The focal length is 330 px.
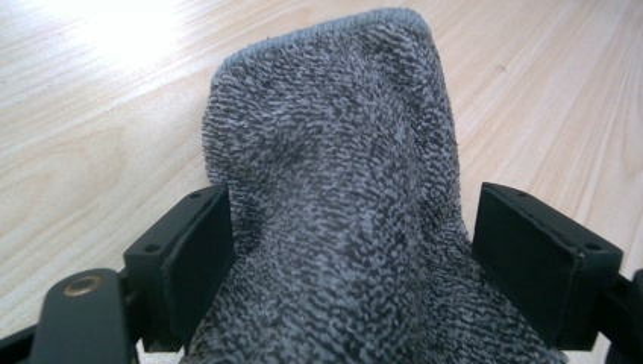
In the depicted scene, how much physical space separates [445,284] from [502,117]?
11.9cm

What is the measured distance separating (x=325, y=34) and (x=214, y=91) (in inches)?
1.62

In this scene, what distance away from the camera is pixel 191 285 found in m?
0.071

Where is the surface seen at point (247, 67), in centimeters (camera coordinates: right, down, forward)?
(-2.4, -3.7, 10.6)

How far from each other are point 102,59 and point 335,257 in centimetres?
15.5

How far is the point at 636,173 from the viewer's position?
164 millimetres

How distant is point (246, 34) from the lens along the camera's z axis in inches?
7.01

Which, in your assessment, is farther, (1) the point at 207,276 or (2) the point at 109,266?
(2) the point at 109,266

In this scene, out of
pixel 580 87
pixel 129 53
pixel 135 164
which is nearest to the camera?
pixel 135 164

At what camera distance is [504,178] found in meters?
0.152

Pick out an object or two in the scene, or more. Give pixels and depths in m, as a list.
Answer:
- grey knitted sock (341, 188): 0.082 m

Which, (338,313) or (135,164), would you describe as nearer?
(338,313)

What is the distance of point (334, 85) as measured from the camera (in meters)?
0.096

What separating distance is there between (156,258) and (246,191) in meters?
0.038

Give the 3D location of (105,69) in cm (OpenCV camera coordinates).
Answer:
(-10.1, -5.3, 15.3)

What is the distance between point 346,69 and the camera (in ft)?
0.326

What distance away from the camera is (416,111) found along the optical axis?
0.357 ft

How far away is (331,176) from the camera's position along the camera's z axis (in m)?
0.085
